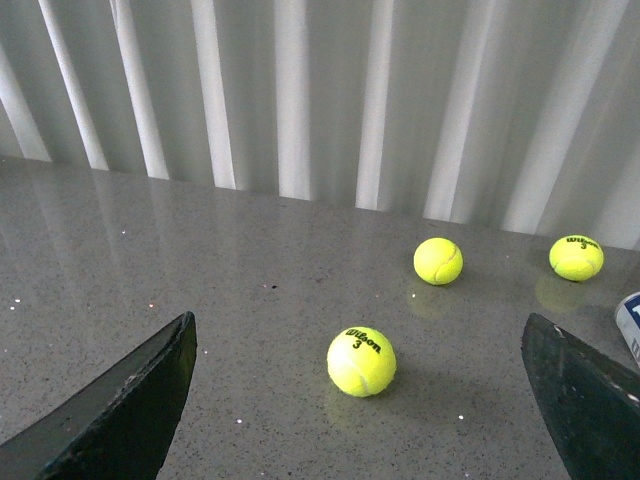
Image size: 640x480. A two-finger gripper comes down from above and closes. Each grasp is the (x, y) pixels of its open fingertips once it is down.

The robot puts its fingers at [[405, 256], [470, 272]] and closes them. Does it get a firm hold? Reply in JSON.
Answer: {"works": true}

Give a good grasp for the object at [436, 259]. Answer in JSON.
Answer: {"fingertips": [[410, 254], [465, 273]]}

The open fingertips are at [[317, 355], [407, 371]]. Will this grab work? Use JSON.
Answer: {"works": true}

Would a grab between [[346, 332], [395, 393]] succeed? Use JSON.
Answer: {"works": true}

